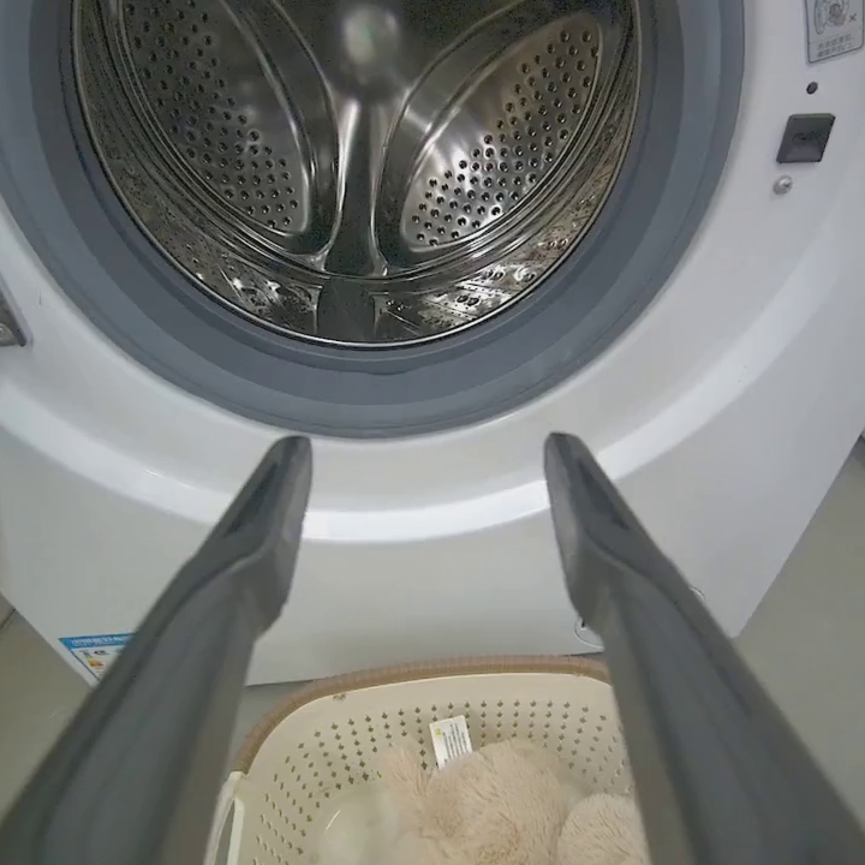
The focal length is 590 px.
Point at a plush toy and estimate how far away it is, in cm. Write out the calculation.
Position in the image: (478, 812)
Opposite edges: (389, 802), (571, 802)
Size in pixels = 571 - 389 = 182 px
Actual size ≈ 12.3 cm
Depth = focal length · actual size / size in pixels = 590 · 12.3 / 182 = 39.9 cm
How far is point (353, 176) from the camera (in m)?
0.648
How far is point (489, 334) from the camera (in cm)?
40.6
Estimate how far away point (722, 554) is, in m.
0.463
